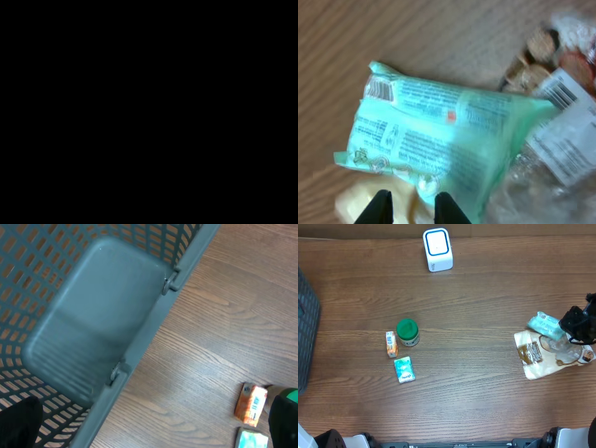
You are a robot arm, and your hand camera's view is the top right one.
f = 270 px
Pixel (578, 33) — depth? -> 166 mm.
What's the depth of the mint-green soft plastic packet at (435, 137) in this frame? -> 166 mm.
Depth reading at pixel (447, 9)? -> 183 mm.
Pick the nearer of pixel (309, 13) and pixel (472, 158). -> Pixel (472, 158).
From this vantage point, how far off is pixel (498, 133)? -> 158 mm.
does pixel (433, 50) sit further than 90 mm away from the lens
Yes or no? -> Yes.
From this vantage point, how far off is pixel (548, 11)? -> 168 mm.
